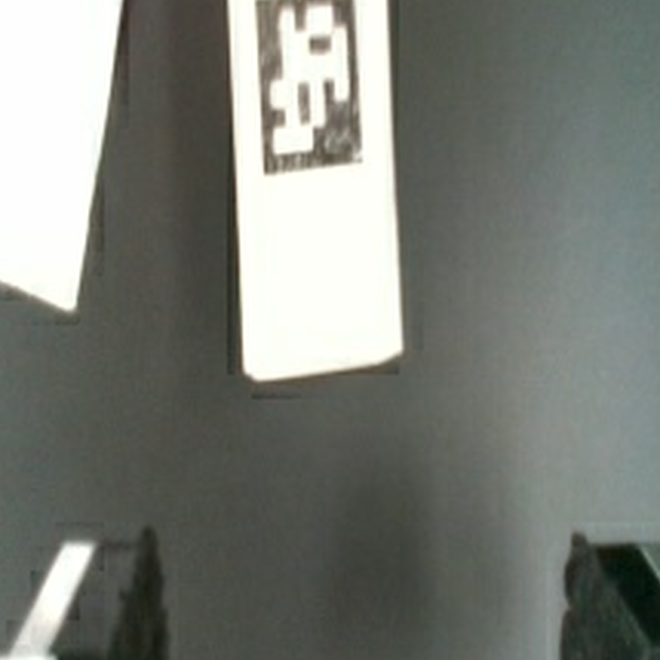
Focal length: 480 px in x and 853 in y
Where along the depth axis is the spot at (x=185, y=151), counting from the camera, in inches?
4.7 inches

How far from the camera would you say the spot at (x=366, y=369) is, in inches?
4.8 inches

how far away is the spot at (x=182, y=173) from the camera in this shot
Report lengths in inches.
4.7 inches

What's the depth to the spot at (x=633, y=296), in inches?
5.1 inches

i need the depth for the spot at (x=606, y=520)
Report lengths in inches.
5.0 inches

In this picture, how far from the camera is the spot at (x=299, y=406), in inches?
4.8 inches

